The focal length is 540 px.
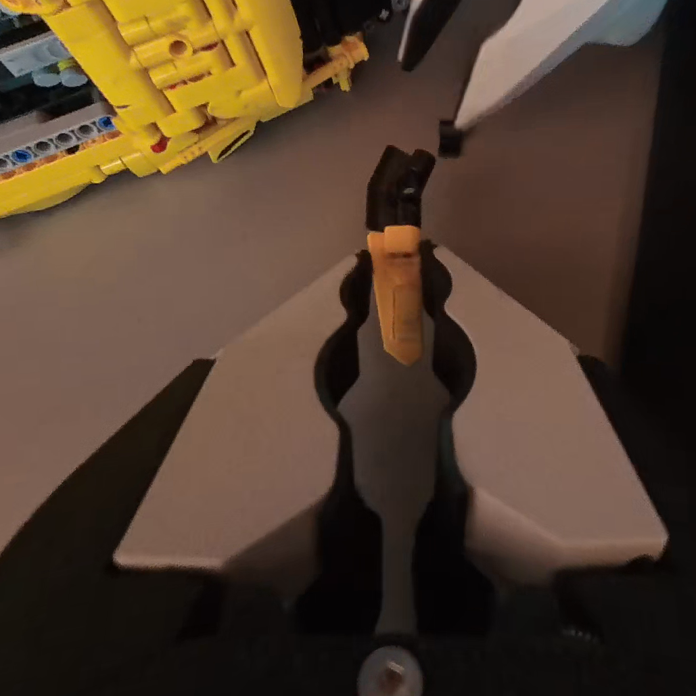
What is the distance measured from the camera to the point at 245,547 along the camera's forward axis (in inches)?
2.70

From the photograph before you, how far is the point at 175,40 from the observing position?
0.155 metres

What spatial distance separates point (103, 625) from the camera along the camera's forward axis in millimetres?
63

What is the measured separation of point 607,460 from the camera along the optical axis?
0.074 metres

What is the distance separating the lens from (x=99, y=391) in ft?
0.643

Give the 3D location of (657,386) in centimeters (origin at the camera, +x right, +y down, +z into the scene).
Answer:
(8.1, 0.9, 13.5)

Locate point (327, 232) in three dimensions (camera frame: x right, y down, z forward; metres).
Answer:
(-0.006, -0.044, 0.197)

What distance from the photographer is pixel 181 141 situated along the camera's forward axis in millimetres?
194

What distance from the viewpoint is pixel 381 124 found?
0.209 metres

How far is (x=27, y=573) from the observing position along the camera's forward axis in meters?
0.069

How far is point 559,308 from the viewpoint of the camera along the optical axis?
0.544ft

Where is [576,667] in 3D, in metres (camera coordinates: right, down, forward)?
(0.022, 0.029, 0.051)
